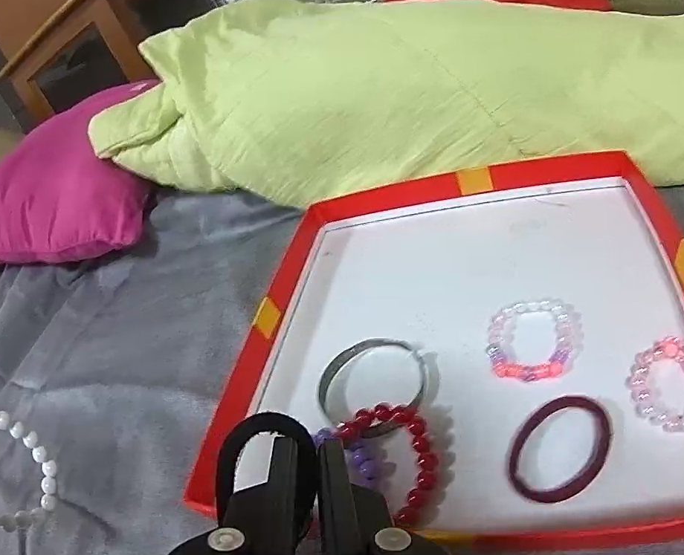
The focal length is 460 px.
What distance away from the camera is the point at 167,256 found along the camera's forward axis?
0.54 m

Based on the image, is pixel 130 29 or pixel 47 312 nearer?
pixel 47 312

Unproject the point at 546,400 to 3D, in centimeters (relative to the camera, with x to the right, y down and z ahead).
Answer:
(9.9, 5.6, 19.9)

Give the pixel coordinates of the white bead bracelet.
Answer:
[12,469]

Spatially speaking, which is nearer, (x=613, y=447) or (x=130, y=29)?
(x=613, y=447)

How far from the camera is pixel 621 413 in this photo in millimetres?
176

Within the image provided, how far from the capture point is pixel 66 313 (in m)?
0.54

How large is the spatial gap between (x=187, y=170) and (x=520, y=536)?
452 millimetres

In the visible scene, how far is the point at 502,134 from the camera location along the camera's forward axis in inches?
13.22

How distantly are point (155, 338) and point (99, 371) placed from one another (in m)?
0.07

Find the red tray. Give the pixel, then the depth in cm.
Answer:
(517, 272), 27.4 cm

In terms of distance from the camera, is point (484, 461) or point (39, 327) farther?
point (39, 327)

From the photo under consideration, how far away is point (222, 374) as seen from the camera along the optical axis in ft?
1.02

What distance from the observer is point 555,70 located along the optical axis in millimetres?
305

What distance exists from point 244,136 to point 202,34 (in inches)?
7.36

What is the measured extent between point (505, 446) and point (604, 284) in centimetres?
12.0

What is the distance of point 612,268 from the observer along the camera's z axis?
24.4cm

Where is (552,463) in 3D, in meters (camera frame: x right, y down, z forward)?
(0.094, 0.078, 0.173)

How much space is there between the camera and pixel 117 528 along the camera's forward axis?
0.23 metres
